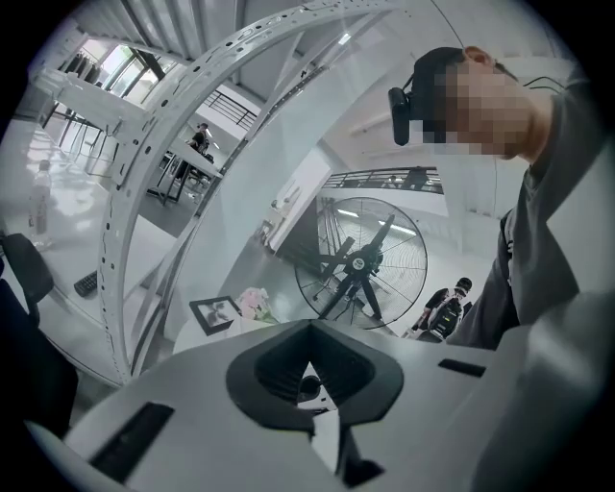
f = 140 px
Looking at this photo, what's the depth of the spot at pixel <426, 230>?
2929 mm
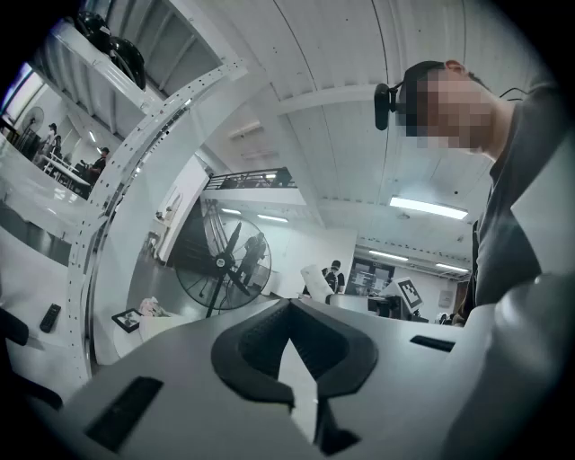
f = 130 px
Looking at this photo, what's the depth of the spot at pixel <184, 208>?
2335 mm
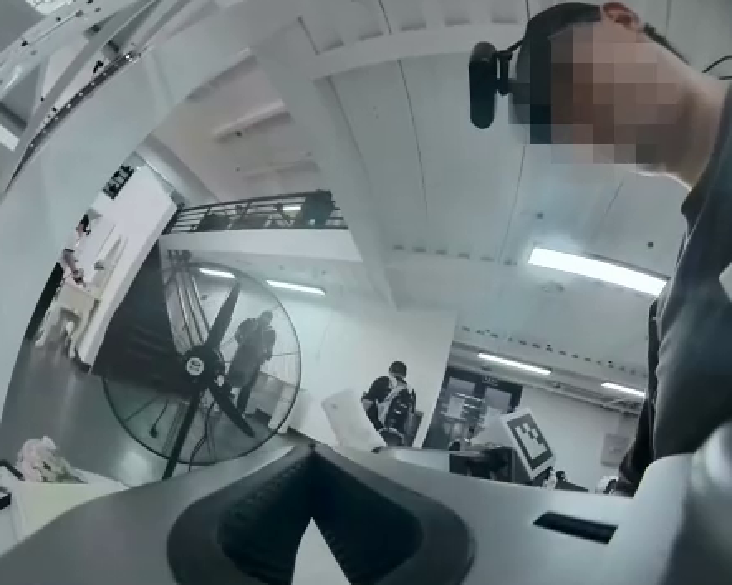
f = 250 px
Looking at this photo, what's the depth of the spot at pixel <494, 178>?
1759 mm
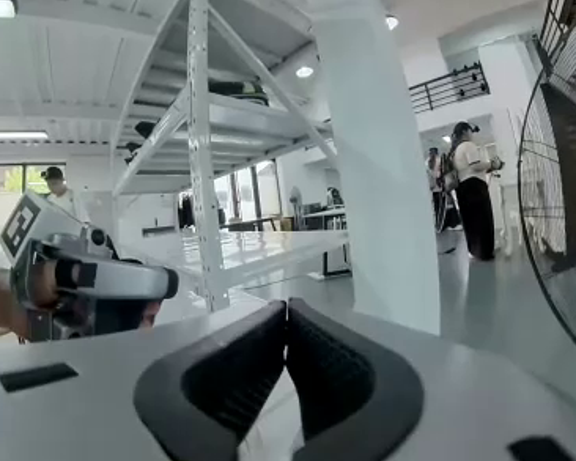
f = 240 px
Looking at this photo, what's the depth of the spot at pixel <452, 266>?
2361 mm
